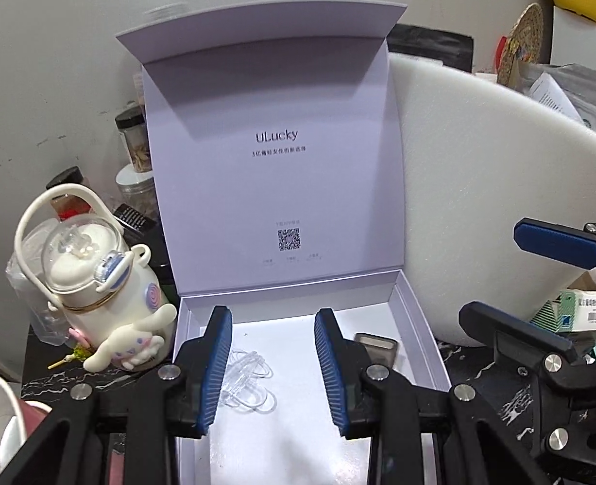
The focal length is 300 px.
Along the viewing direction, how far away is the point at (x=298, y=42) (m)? 0.215 m
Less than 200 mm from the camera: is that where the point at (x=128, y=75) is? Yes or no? no
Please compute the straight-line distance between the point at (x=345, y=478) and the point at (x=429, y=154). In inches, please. 11.1 in
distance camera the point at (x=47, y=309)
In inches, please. 8.3 in
